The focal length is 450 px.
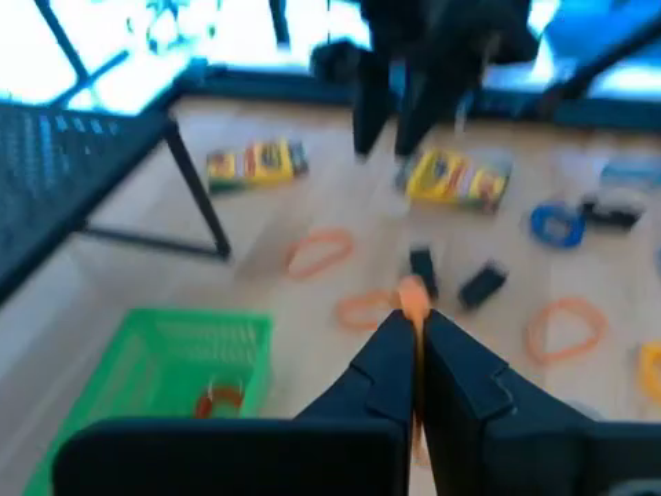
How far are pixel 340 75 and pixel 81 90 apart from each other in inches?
111.12

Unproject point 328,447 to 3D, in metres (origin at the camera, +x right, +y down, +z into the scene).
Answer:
(0.000, 0.016, 0.035)

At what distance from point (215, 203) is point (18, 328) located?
21.4 cm

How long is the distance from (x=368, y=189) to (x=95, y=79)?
2846mm

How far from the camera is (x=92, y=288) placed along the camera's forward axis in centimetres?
44.5

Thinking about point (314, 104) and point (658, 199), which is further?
point (314, 104)

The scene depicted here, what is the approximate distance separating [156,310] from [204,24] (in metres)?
3.30

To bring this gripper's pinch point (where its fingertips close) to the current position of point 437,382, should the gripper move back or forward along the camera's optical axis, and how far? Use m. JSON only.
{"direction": "back", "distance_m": 0.028}

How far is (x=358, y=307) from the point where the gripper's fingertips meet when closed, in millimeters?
281

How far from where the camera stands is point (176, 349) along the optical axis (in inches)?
14.15

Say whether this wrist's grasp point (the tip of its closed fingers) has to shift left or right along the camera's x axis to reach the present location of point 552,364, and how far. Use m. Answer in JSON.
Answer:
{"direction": "right", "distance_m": 0.150}

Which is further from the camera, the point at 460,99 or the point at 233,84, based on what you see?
the point at 233,84

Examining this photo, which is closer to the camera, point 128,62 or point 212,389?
point 212,389

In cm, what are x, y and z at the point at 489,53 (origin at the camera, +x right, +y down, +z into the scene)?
(10.5, -12.9, 28.6)

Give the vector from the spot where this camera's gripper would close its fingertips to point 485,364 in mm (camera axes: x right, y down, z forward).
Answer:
(6, -1, -35)

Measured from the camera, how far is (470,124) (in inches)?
21.88

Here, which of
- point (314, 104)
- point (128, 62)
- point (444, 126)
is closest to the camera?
point (444, 126)

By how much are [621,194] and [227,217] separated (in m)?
0.42

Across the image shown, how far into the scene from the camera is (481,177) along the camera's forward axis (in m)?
0.47

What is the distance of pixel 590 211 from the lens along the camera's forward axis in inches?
16.37

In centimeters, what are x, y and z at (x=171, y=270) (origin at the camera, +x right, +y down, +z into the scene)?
(-15.3, 2.2, 44.8)

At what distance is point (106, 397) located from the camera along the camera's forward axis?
1.024 ft

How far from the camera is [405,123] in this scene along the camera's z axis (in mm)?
311

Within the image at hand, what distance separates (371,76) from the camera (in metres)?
0.35

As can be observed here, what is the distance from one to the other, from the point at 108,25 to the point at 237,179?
11.429ft

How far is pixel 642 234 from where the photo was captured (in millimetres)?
401

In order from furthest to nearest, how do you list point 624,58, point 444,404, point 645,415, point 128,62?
point 128,62 → point 624,58 → point 645,415 → point 444,404
